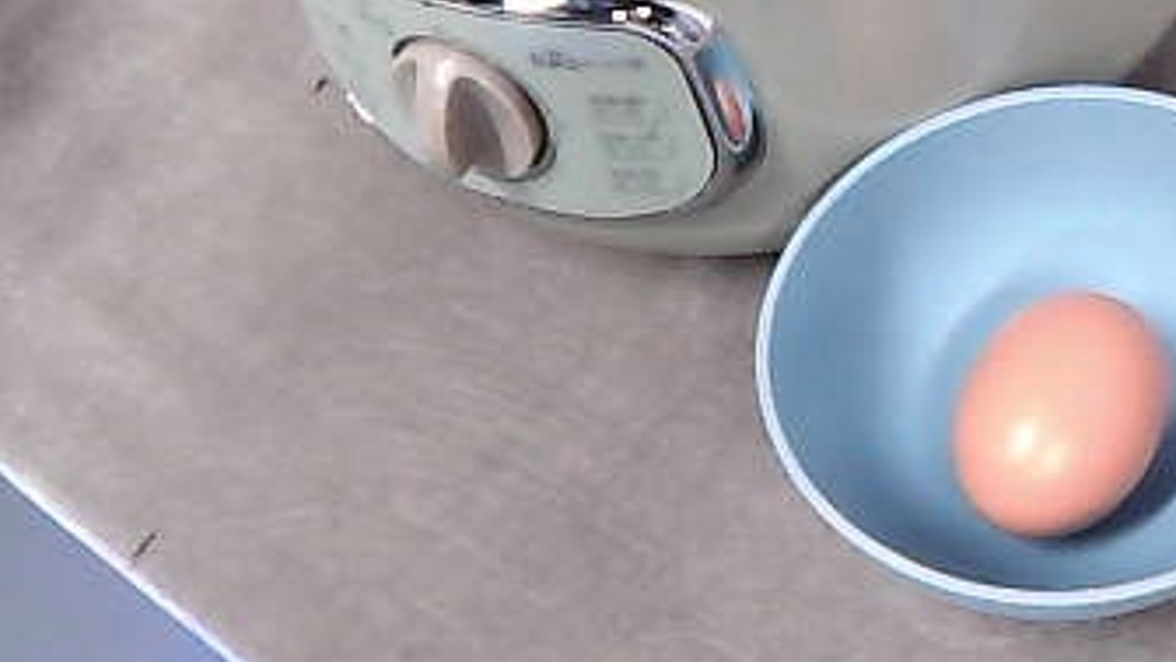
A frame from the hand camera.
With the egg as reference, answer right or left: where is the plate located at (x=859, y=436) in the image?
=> left
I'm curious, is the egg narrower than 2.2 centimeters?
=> no
